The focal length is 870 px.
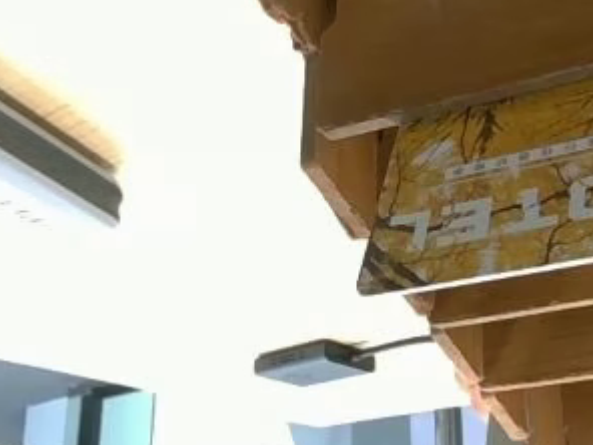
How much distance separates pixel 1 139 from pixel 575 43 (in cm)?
22.6

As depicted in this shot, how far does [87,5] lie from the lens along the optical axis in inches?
10.66

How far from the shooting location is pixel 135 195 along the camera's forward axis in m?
0.39

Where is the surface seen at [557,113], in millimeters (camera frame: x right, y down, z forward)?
(41, -17, 132)

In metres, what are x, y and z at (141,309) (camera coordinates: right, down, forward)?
(-0.092, 0.053, 0.534)

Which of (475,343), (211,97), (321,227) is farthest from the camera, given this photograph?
(321,227)

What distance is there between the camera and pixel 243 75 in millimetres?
299

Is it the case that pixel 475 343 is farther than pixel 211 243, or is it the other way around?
pixel 211 243

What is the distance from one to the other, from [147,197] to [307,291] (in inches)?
5.41

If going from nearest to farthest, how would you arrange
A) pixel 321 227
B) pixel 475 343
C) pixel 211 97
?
pixel 475 343, pixel 211 97, pixel 321 227

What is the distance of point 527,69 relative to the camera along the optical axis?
0.14 m

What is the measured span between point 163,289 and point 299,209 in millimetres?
137

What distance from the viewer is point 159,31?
0.918ft

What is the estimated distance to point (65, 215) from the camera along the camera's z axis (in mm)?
341

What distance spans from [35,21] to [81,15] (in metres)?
0.02

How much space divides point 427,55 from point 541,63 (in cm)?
2.2

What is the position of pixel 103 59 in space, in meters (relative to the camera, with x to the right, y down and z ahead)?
(-0.062, -0.053, 0.296)

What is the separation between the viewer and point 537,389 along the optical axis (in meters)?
0.23

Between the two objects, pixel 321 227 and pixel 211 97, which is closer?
pixel 211 97

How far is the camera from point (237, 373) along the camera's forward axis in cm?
67.4

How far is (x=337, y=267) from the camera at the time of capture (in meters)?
0.46

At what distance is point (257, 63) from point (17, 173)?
9.3 cm

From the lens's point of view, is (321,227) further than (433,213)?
Yes
